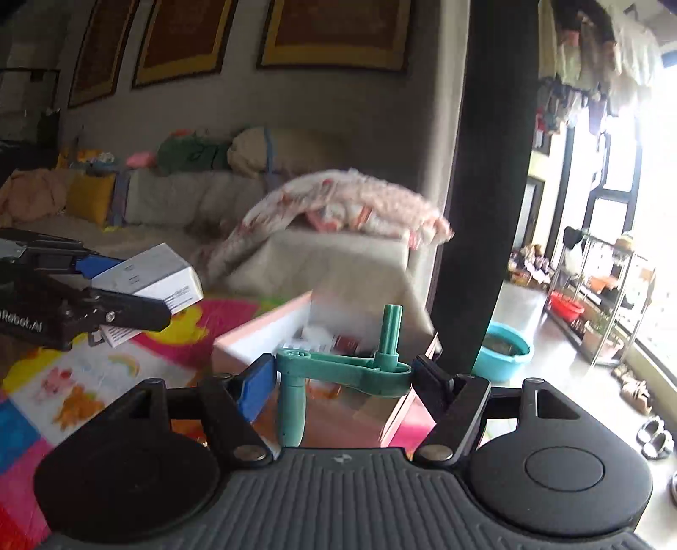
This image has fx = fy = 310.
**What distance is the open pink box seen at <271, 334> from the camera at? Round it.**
Roughly 40 cm

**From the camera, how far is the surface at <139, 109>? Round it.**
Roughly 134 cm

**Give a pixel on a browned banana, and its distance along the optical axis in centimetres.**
Not in frame

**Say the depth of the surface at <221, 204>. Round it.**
Roughly 118 cm

